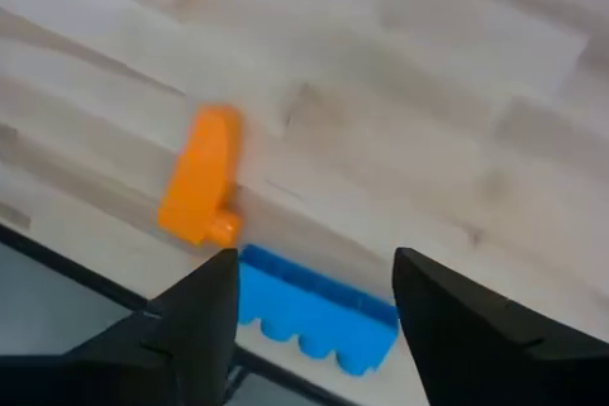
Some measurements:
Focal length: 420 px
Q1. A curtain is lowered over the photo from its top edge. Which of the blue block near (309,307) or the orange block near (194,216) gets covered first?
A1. the orange block

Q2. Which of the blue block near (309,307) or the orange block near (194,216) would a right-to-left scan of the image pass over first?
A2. the blue block

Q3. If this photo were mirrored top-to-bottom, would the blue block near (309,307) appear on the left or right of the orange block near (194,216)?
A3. right

